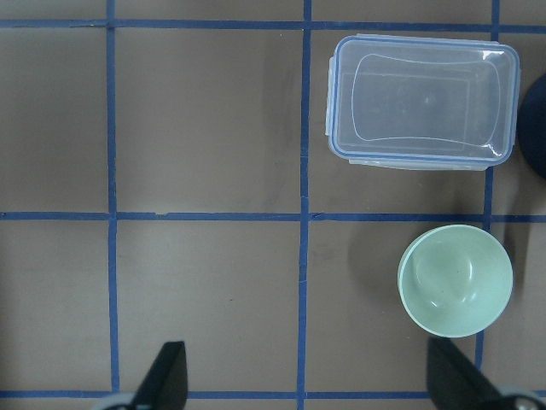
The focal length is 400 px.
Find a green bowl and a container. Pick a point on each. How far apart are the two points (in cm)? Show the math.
Green bowl: pixel (455, 279), depth: about 51.4 cm
Container: pixel (415, 102), depth: about 43.6 cm
Gap across the image: about 22.4 cm
Depth gap = 51.4 - 43.6 = 7.8 cm
Distance = sqrt(gap across the image^2 + depth gap^2) = sqrt(22.4^2 + 7.8^2) = 23.7 cm
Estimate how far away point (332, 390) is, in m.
0.529
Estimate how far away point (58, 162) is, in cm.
50.0
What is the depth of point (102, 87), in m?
0.495
